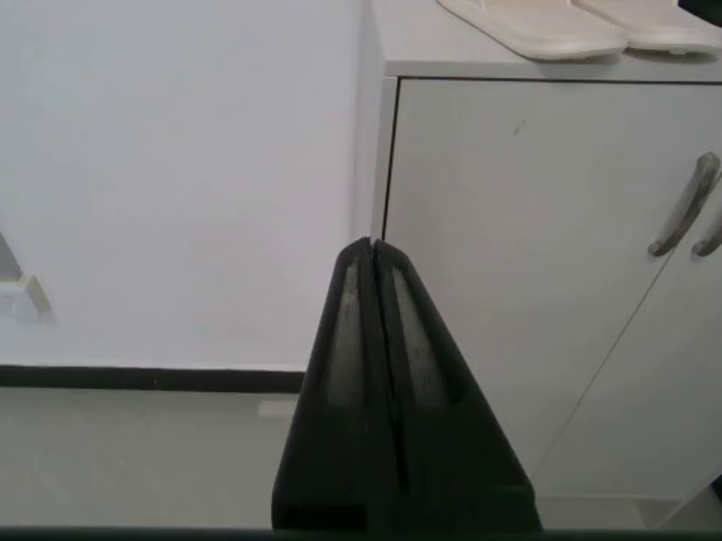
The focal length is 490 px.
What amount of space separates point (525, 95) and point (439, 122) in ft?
0.196

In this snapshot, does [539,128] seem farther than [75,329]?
No

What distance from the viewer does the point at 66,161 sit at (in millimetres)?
646

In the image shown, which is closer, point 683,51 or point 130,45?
point 683,51

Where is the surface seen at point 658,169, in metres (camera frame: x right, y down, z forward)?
(0.227, -0.078, 0.383)

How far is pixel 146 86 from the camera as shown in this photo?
596mm

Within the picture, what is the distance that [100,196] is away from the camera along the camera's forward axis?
682 millimetres

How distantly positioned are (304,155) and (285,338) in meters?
0.375

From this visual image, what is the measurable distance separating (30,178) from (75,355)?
39.0 centimetres

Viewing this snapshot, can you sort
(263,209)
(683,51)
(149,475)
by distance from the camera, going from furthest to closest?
(149,475) > (263,209) > (683,51)

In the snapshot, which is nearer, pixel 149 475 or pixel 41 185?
pixel 41 185

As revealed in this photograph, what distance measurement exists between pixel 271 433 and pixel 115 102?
25.29 inches

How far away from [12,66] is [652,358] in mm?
819

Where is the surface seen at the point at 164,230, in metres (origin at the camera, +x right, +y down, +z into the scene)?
(-0.304, -0.061, 0.726)

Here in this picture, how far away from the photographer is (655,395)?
0.580 m

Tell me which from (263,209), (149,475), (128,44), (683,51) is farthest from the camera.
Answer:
(149,475)

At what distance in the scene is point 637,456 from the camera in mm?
676

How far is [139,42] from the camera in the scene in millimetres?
565

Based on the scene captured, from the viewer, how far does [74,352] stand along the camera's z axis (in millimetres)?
891

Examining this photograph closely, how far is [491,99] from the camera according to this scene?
13.10 inches

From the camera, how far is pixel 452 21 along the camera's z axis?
0.371 meters

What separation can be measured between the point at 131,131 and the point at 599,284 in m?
0.587

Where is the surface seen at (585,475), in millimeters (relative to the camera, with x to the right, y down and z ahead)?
(323, 297, 711)
